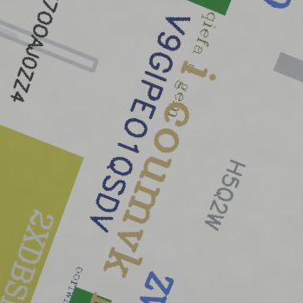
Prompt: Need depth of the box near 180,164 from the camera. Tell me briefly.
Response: About 0.222 meters from the camera.

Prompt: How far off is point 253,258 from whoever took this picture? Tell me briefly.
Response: 0.226 meters.

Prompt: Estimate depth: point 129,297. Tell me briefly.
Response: The camera is 0.231 meters from point 129,297.

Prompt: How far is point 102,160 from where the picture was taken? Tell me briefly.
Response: 0.224 meters from the camera.

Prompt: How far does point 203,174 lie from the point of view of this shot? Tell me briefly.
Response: About 0.222 meters.

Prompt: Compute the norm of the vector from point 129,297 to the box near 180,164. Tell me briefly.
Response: Around 0.061 meters.

